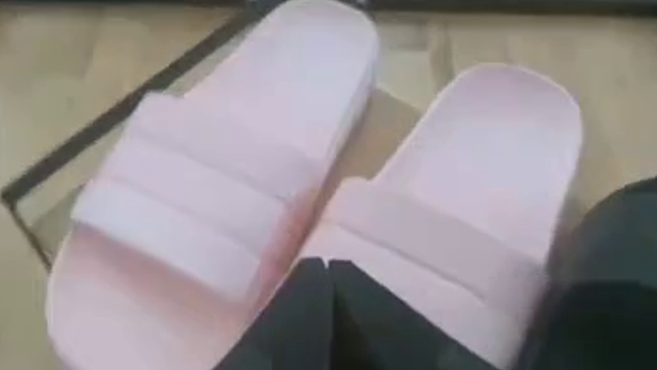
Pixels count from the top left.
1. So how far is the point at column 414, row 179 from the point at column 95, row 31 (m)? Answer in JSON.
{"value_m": 0.444}
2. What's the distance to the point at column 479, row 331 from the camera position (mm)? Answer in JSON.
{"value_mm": 220}
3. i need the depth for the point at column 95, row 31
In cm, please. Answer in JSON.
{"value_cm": 59.8}
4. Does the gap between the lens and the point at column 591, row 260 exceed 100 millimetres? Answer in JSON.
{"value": true}
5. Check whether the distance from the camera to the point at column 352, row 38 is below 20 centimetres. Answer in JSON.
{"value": false}
